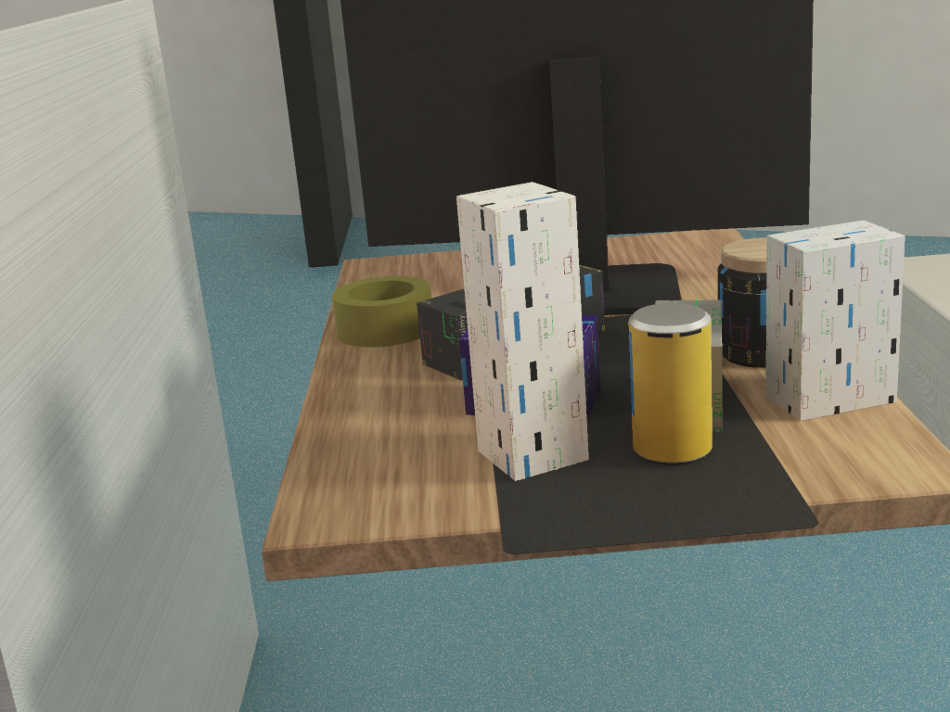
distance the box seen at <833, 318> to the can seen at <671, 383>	0.17 m.
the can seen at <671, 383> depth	0.94 m.
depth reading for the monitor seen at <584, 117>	1.32 m.
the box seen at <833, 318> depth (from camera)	1.01 m.
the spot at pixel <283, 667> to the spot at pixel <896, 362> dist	1.11 m.
